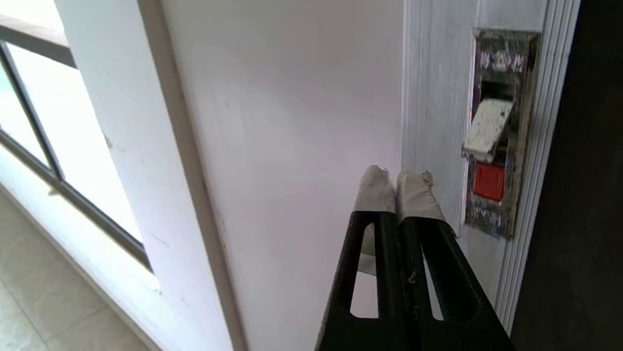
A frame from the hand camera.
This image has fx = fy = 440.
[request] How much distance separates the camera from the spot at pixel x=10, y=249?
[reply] About 2.744 m from the camera.
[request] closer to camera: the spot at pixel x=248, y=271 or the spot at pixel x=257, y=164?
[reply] The spot at pixel x=257, y=164 is nearer the lens.
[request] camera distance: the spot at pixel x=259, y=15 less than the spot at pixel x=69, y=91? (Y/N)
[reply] Y
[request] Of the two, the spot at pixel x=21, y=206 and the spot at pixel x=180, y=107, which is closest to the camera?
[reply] The spot at pixel x=180, y=107, by the look of it.
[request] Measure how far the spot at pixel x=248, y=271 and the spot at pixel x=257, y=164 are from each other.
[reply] Around 0.305 m.
